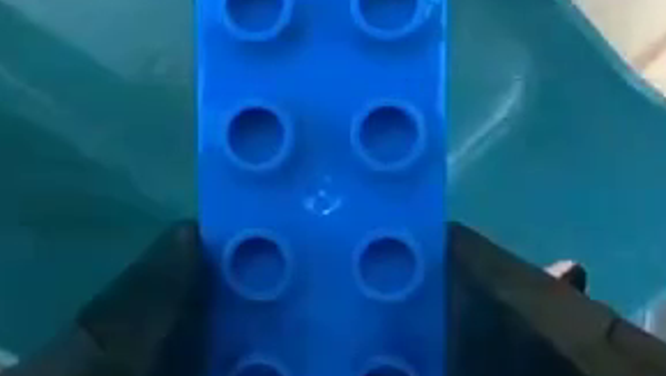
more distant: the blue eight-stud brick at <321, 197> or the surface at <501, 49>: The surface at <501, 49>
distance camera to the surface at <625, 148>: 226 mm
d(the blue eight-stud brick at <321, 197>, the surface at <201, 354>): 24 mm
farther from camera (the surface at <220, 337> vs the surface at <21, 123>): The surface at <21, 123>
